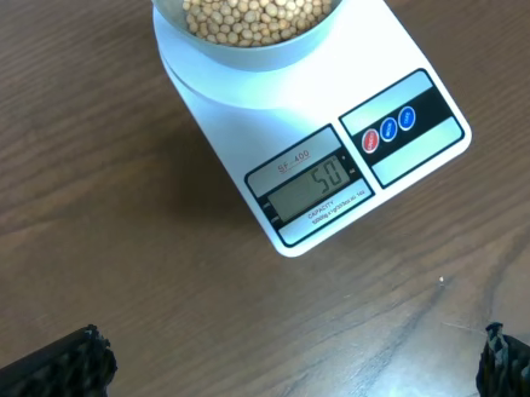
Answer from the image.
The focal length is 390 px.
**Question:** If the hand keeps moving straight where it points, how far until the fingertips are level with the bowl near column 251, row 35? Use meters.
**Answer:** 0.186 meters along the approach axis.

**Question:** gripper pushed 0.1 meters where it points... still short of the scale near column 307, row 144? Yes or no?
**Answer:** yes

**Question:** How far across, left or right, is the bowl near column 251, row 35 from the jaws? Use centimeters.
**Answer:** Maybe 2.8 centimeters left.

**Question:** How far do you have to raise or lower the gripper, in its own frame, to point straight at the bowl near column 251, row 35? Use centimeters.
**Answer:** Move the gripper 6.7 centimeters up.

